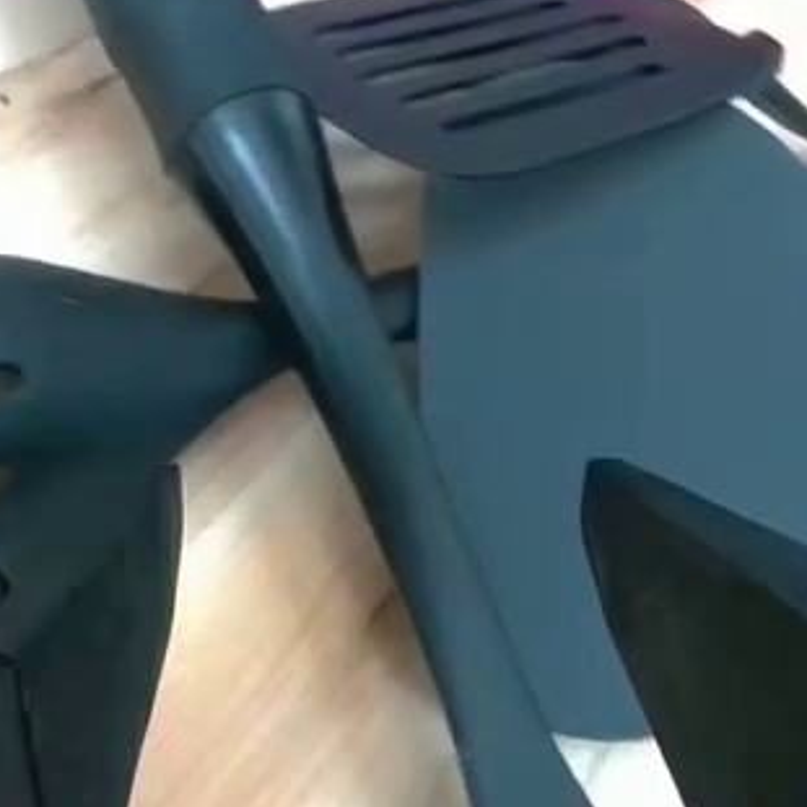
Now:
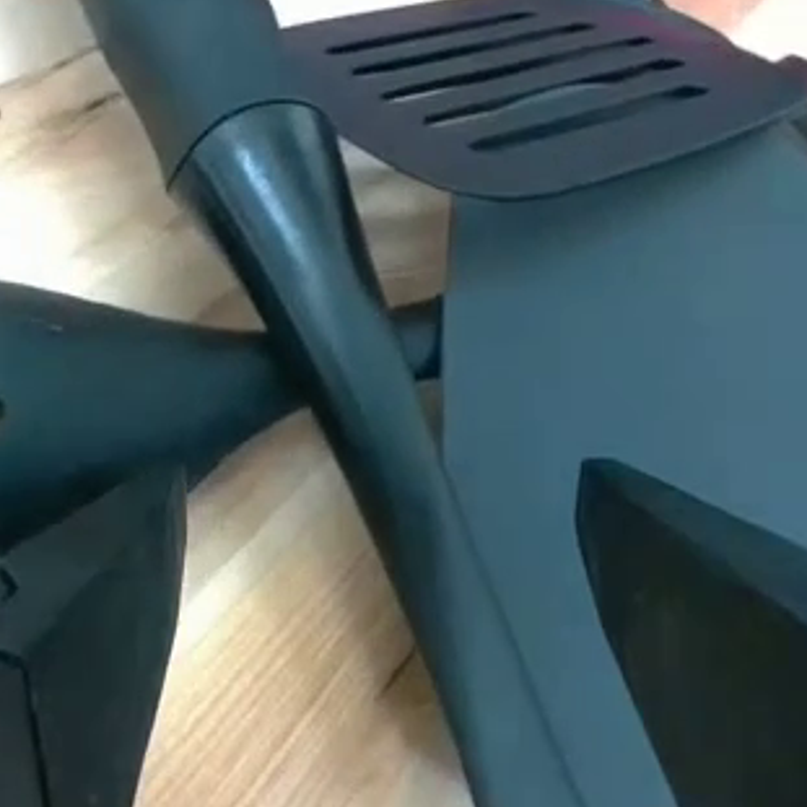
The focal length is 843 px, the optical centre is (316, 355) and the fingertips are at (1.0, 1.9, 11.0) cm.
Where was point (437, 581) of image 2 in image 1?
[418, 540]
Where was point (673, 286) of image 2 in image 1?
[634, 256]
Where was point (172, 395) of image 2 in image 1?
[173, 361]
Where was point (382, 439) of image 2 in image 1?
[365, 406]
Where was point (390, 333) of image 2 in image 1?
[370, 304]
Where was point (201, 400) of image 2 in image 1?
[199, 366]
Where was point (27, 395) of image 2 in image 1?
[44, 363]
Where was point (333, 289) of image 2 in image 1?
[317, 264]
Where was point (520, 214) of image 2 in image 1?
[491, 189]
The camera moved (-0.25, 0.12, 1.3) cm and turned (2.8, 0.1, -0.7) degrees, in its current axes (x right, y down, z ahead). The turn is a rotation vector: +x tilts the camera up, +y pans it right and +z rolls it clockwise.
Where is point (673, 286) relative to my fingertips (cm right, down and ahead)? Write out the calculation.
Same point in image 1: (634, 256)
Lens distortion: small
With the camera's turn undone = (634, 256) rotated by (-2.8, -0.1, 0.7) degrees = (632, 301)
Disparity in x = 632 - 673 = -41 px
Pixels from centre = 632 - 316 = 316 px
Depth = (focal length × move right - pixels from centre × move ahead) / disparity = (843 × (-0.25) - 316 × 1.3) / (-41) = (-210.75 - 410.8) / (-41) = -621.55 / (-41) = 15.2 cm
Right of the camera = (x - centre x) × depth / focal length = (673 - 316) × 15.2 / 843 = 6.4 cm
Down from the camera = (y - centre y) × depth / focal length = (286 - 355) × 15.2 / 843 = -1.2 cm
From the fingertips = (right, down, depth) - fingertips = (6.4, -1.2, 15.2) - (1.0, 1.9, 11.0) = (5.4, -3.1, 4.2) cm
If I closed now, would that point be between the fingertips? no
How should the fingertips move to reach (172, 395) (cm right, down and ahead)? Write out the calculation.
Same point in image 1: (173, 361)
Lens distortion: small
With the camera's turn undone = (173, 361) rotated by (-2.8, -0.1, 0.7) degrees = (171, 400)
Disparity in y = 400 - 395 = 5 px, too small to triangulate
Estimated depth ≈ 12.5 cm
Right of the camera = (x - centre x) × depth / focal length = (172 - 316) × 12.5 / 843 = -2.1 cm
Down from the camera = (y - centre y) × depth / focal length = (395 - 355) × 12.5 / 843 = 0.6 cm
From the fingertips = (right, down, depth) - fingertips = (-2.1, 0.6, 12.5) - (1.0, 1.9, 11.0) = (-3.1, -1.3, 1.5) cm
If I closed now, would that point be between the fingertips? no
